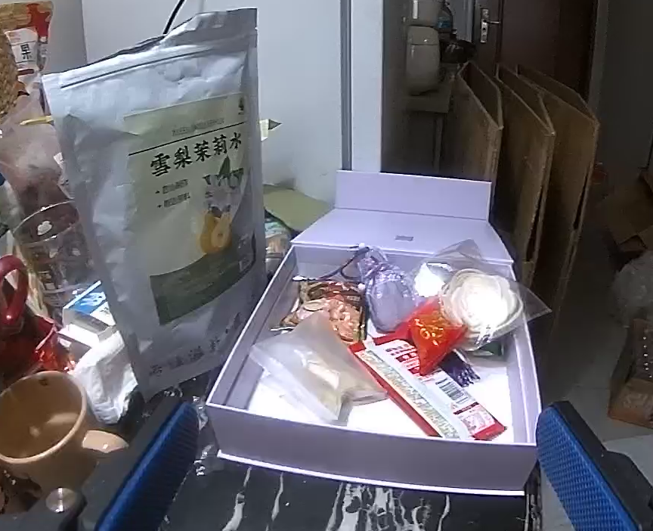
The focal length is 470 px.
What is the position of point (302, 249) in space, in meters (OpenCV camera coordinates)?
(-0.024, -0.016, 0.465)

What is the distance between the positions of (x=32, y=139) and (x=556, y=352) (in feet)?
5.03

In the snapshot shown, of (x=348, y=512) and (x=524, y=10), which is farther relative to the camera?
(x=524, y=10)

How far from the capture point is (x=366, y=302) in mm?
428

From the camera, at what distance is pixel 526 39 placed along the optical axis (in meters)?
2.84

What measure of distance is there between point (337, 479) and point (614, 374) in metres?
1.30

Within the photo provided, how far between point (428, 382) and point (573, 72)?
11.031ft

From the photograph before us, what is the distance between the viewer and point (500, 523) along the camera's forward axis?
259mm

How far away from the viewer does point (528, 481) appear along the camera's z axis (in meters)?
0.28

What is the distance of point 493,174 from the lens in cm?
60.5

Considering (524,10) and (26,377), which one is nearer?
(26,377)

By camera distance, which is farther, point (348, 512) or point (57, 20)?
point (57, 20)

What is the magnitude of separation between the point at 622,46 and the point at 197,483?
3.27 meters

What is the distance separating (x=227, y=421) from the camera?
0.954 ft

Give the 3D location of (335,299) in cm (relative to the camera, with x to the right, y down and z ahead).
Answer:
(0.8, 3.1, 41.3)

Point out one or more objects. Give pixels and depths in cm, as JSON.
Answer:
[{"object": "silver pouch", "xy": [172, 184], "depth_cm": 32.0}, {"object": "shallow lilac cardboard box", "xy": [372, 454], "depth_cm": 27.8}, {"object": "long red-and-white flat sachet", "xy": [426, 389], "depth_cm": 34.5}]

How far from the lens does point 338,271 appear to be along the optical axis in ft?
1.48

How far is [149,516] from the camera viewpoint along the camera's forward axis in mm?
81
